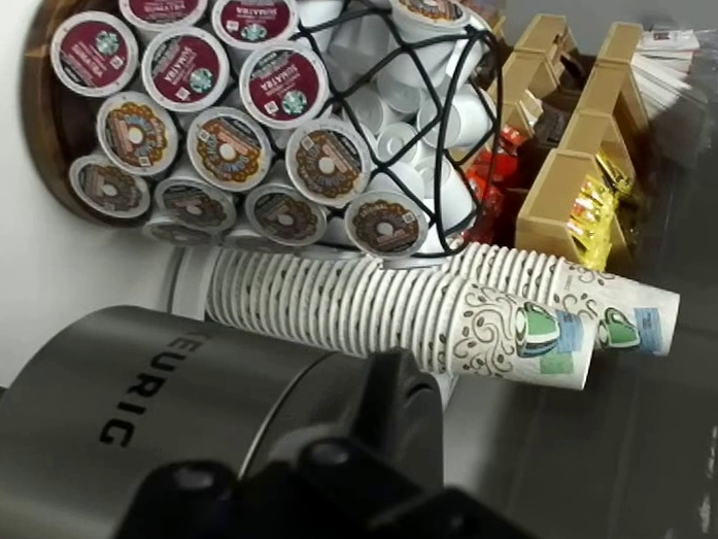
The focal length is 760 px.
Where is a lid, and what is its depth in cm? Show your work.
Pixel: (94, 45)
Edge pixels: (50, 54), (138, 54)
Size in pixels = 138 - 50 = 88 px
Real size: about 5.1 cm
Depth = focal length * real size / size in pixels = 760 * 5.1 / 88 = 44.0 cm
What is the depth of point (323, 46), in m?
0.456
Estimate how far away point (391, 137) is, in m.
0.463
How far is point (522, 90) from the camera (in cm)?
107.5
